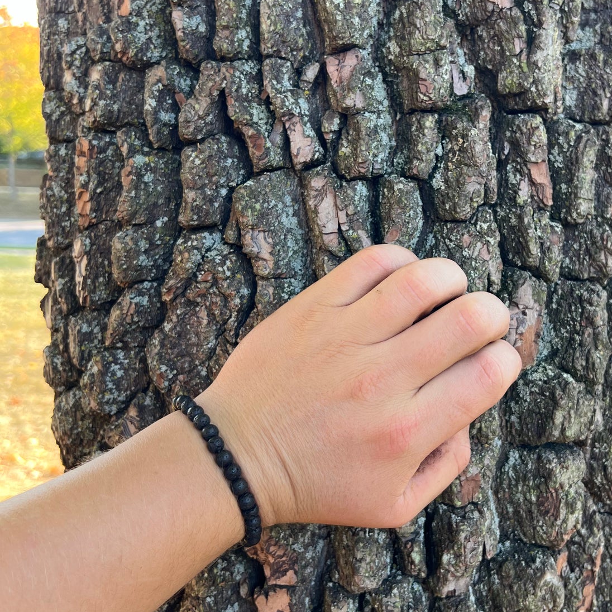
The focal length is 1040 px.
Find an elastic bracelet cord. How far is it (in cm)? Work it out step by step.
Location: (225, 467)
Endpoints: (186, 395), (259, 539)
Span in pixels = sqrt((259 - 186)^2 + (539 - 395)^2) = 161 px
Real span: about 6.2 cm
Depth = focal length * real span / span in pixels = 1040 * 6.2 / 161 = 40.0 cm
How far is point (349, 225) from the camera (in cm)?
44.8
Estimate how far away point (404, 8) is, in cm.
44.8
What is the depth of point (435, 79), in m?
0.447
